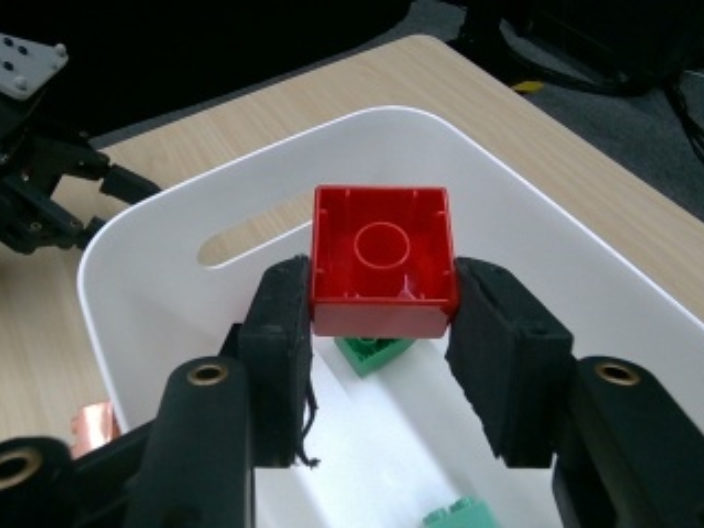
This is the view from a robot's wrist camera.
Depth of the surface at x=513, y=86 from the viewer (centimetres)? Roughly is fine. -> About 158 cm
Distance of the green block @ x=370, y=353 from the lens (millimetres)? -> About 293 mm
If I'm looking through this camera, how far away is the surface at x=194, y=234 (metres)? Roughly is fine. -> About 0.23 m
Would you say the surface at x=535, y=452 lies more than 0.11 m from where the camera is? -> No
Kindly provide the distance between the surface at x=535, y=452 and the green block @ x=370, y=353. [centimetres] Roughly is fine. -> About 22 cm
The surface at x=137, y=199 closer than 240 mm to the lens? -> No
